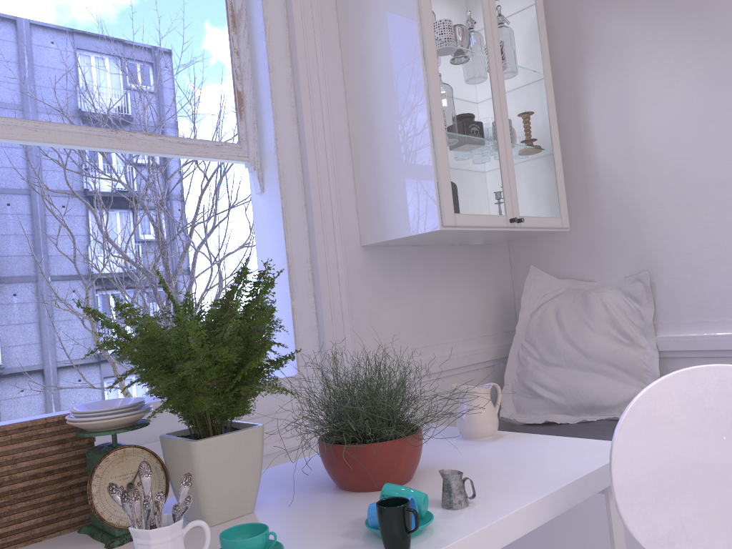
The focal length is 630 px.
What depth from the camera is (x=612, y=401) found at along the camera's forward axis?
241 centimetres

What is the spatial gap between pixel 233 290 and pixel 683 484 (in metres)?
0.92

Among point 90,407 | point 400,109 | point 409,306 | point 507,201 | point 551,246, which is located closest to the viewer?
point 90,407

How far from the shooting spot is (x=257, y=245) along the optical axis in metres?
2.28

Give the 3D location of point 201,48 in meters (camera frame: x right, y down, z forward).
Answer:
(-0.56, -0.76, 2.14)

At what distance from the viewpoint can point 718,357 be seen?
2.34 meters

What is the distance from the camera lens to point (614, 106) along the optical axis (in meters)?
2.59

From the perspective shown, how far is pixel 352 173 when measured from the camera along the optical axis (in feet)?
7.73

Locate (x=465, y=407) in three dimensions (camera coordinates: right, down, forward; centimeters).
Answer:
(27, 36, 174)

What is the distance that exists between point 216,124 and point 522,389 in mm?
1586

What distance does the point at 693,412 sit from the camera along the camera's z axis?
115cm

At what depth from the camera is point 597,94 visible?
104 inches

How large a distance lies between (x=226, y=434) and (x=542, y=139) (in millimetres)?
1836

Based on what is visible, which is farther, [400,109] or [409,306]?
[409,306]

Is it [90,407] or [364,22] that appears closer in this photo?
[90,407]

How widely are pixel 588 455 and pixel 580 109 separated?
5.63ft

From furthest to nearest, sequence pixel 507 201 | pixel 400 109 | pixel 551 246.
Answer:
pixel 551 246, pixel 507 201, pixel 400 109

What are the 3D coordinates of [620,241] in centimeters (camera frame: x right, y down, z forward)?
(104, -13, 260)

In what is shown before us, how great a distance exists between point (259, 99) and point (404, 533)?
167 cm

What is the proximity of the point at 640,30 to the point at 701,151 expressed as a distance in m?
0.55

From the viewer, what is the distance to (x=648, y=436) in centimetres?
113

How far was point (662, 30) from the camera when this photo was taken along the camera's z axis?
2.44 m

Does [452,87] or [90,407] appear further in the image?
[452,87]
